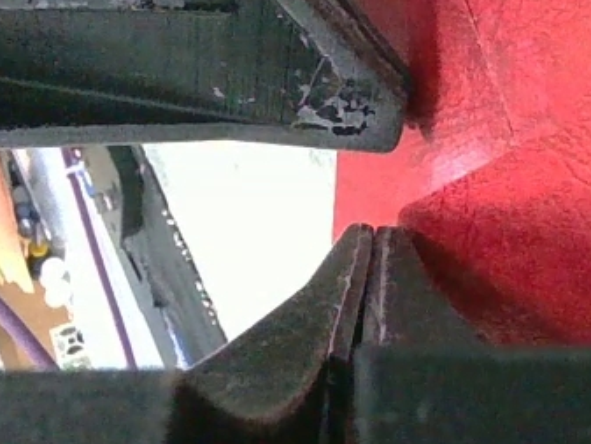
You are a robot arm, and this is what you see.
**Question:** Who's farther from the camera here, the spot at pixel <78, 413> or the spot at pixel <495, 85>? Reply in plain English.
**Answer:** Of the spot at pixel <78, 413> and the spot at pixel <495, 85>, the one farther from the camera is the spot at pixel <495, 85>.

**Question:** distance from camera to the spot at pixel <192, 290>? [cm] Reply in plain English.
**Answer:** The distance from the camera to the spot at pixel <192, 290> comes out to 33.0 centimetres.

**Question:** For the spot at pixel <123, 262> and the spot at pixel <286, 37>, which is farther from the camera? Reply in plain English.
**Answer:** Looking at the spot at pixel <123, 262> and the spot at pixel <286, 37>, the one further back is the spot at pixel <123, 262>.

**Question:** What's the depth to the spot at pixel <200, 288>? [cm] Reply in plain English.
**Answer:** In this image, the depth of the spot at pixel <200, 288> is roughly 31.9 centimetres.

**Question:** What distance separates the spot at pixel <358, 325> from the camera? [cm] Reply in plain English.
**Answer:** In camera coordinates, the spot at pixel <358, 325> has a depth of 10.1 centimetres.

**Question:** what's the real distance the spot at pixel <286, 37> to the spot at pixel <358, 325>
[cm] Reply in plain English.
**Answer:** Measured point to point, the spot at pixel <286, 37> and the spot at pixel <358, 325> are 4.8 centimetres apart.

